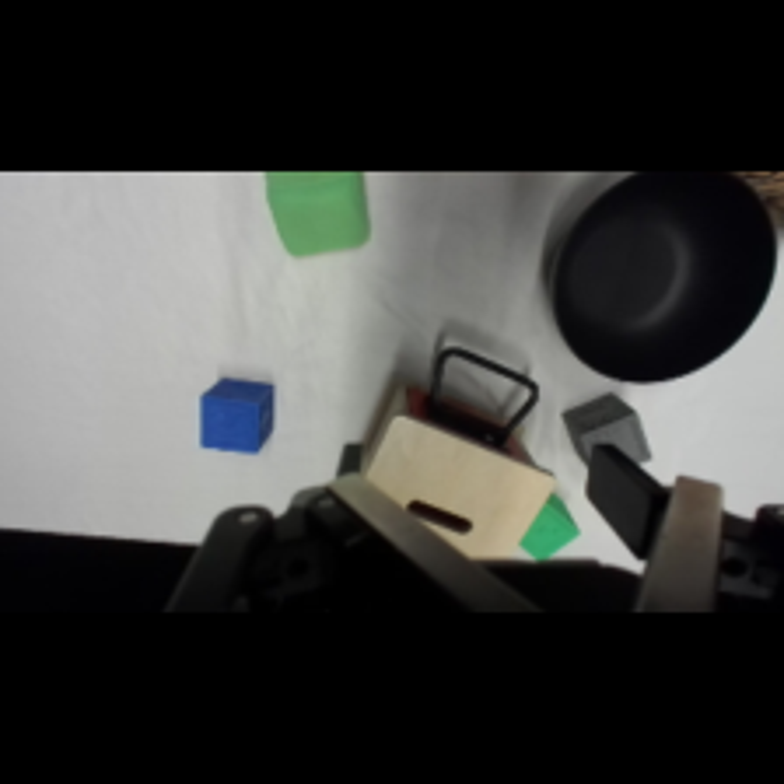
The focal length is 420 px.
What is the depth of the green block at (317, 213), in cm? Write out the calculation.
Actual size ≈ 7.7 cm
Endpoints: (274, 213), (365, 213)
Size in the image = 365 − 274 = 91 px
Depth = focal length × actual size ÷ size in the image = 420 × 7.7 ÷ 91 = 35.5 cm
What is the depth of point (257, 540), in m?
0.095
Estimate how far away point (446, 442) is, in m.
0.361
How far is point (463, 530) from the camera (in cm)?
39.2
